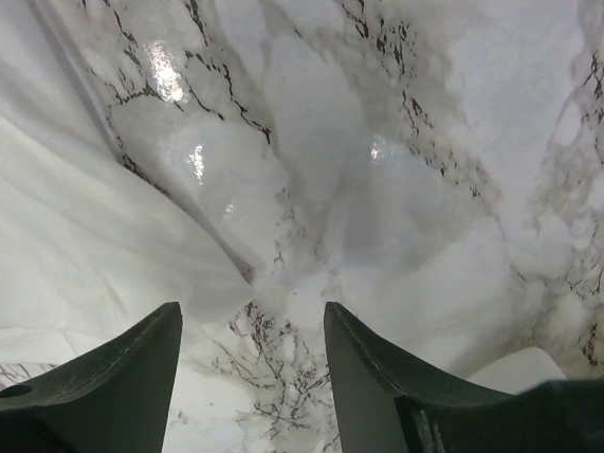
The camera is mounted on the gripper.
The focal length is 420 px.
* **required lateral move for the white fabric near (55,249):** Left.
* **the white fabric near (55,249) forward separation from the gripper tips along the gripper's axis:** 0.033 m.
